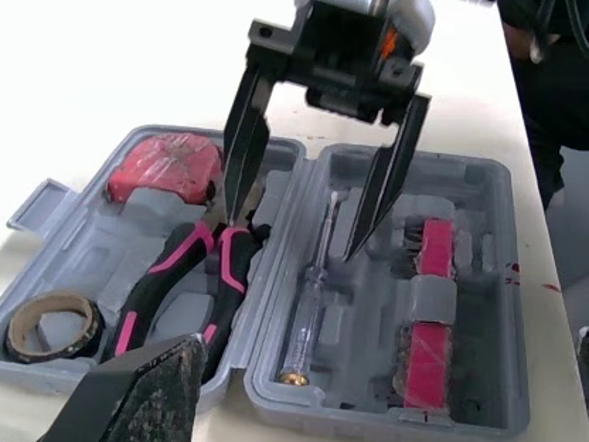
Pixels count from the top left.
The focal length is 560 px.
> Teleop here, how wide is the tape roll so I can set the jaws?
Approximately 1.6 inches.
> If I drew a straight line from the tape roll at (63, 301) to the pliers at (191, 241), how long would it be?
Approximately 2.6 inches.
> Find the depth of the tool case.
Approximately 11.5 inches.
